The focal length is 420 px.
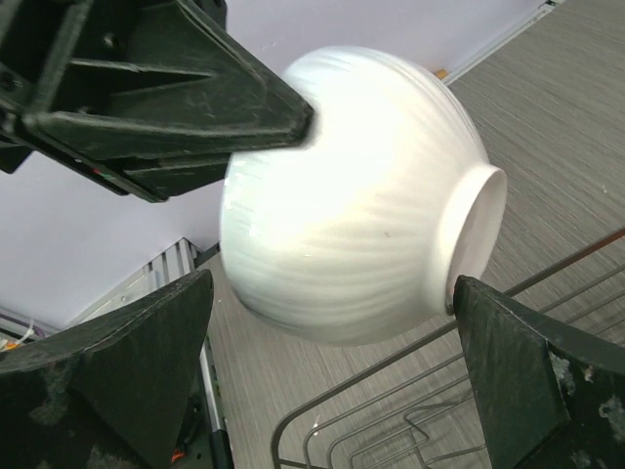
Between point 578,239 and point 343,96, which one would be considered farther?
point 578,239

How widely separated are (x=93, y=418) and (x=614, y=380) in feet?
0.296

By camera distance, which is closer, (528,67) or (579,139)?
(579,139)

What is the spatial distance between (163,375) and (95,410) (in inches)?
1.20

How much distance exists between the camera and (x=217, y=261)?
0.654 m

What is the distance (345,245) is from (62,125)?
92 millimetres

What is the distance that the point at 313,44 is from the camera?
585 millimetres

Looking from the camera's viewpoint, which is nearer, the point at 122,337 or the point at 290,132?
the point at 122,337

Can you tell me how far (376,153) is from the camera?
12.1 centimetres

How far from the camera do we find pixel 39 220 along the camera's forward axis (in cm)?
62.9

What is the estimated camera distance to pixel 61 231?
65.0 centimetres

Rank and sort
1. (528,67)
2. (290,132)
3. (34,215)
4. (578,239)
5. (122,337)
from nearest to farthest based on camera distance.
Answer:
1. (122,337)
2. (290,132)
3. (578,239)
4. (528,67)
5. (34,215)

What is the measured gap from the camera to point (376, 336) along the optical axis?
14.5cm

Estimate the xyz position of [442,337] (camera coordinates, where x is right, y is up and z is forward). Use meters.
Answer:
(0.129, -0.101, 0.408)

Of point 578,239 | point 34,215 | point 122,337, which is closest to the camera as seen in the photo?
point 122,337

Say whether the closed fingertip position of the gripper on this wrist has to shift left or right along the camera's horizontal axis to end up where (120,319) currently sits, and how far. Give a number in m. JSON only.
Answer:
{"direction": "left", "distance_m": 0.051}

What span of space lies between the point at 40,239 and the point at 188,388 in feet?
2.082

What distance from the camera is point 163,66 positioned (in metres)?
0.135

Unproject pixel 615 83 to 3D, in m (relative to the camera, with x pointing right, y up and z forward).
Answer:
(0.348, 0.173, 0.459)

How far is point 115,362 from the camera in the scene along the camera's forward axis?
0.293 ft

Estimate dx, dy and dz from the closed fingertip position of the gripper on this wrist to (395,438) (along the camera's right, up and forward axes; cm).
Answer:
(7.0, -16.9, 23.1)

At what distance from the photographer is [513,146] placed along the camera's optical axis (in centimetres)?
48.5

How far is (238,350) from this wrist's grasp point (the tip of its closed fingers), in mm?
417

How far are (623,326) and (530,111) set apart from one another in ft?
0.926

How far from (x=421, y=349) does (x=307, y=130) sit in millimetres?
341

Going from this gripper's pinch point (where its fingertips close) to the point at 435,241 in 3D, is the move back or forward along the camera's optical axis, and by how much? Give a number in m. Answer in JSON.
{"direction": "back", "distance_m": 0.023}

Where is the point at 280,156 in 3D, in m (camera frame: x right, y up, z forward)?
(-0.009, 0.023, 0.125)
